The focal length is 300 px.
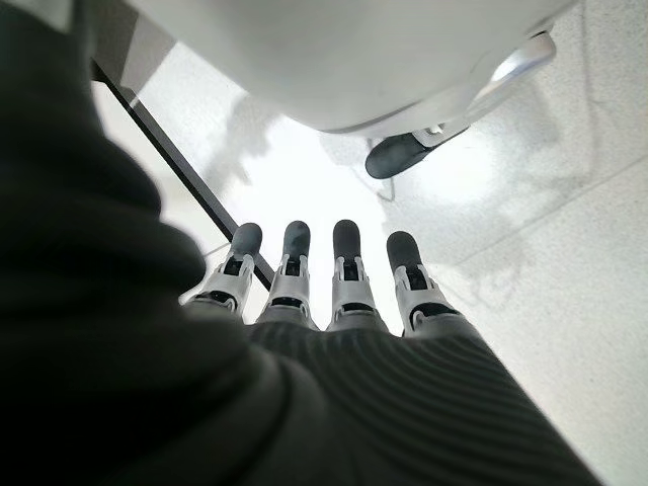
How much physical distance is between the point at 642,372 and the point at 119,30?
1.146m

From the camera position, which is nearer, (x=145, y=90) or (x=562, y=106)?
(x=562, y=106)

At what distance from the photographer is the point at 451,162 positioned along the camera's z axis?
0.517 m

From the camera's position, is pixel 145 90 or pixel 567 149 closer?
pixel 567 149

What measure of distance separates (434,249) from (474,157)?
0.555 ft

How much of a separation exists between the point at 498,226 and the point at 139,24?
2.547ft

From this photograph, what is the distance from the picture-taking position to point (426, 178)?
1.752 ft

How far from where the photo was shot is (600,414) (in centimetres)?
52.0

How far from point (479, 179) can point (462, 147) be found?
2.44 inches

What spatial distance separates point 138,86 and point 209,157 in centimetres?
19.9

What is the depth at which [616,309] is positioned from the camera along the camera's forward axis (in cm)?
48.1

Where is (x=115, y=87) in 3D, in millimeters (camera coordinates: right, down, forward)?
(-380, -330, 621)

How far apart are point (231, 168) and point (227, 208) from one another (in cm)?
8.2

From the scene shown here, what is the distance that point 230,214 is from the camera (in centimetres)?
63.3

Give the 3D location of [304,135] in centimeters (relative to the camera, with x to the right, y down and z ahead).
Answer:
(1.0, -21.2, 57.2)

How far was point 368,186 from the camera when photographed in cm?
56.4

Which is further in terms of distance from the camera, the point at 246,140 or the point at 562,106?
the point at 246,140

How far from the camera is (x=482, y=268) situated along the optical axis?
1.771ft

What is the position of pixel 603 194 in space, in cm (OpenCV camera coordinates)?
(46.7, -8.0, 45.5)

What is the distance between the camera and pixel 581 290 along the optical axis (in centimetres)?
49.3

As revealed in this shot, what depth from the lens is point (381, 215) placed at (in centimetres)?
56.5
